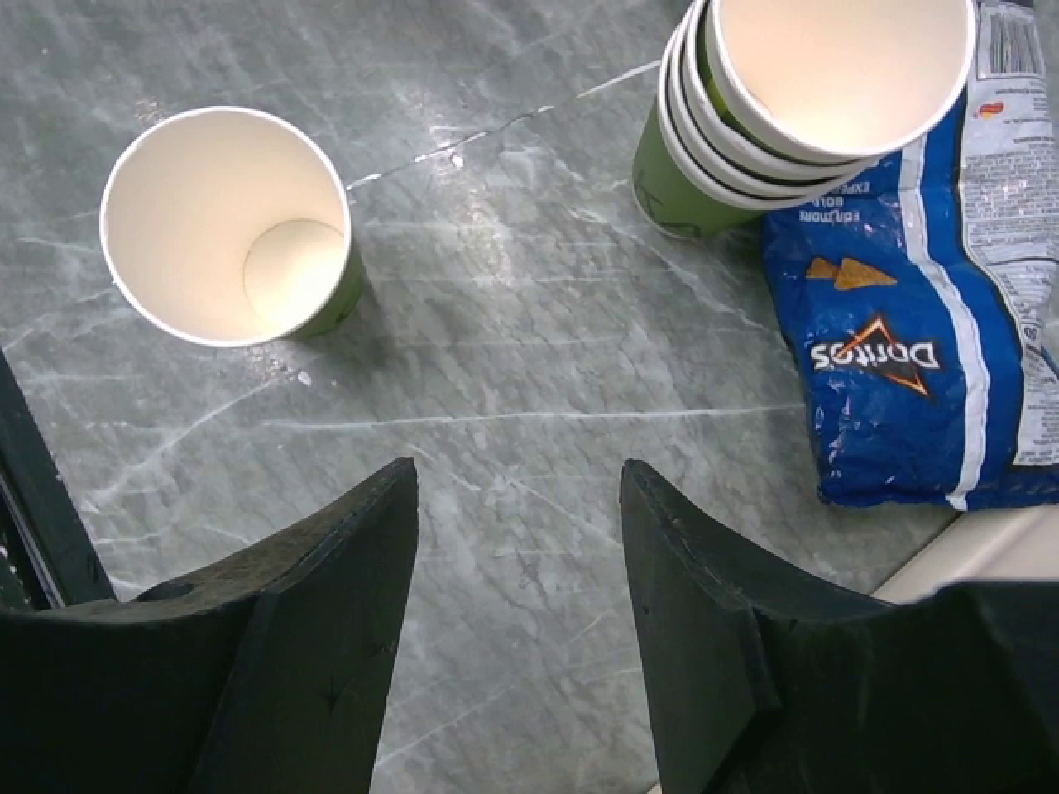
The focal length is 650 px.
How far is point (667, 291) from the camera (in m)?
0.363
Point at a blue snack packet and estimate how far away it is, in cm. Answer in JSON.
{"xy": [914, 277], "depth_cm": 33.1}
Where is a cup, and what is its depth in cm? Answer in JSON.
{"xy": [225, 230], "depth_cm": 30.5}
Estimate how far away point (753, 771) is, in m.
0.066
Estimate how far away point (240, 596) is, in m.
0.073
